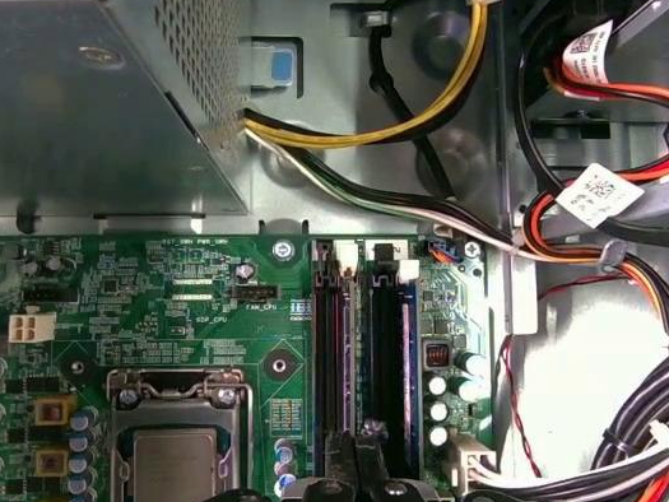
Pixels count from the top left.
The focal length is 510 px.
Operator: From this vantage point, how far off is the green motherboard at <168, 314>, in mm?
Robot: 188 millimetres.
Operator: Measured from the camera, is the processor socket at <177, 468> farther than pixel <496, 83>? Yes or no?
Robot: No.
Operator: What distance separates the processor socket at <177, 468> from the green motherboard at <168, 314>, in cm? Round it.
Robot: 6 centimetres.
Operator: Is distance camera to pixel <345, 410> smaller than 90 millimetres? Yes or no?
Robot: No.
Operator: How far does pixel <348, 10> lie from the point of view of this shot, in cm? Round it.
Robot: 21 centimetres.
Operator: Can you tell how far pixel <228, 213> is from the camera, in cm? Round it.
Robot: 19 centimetres.
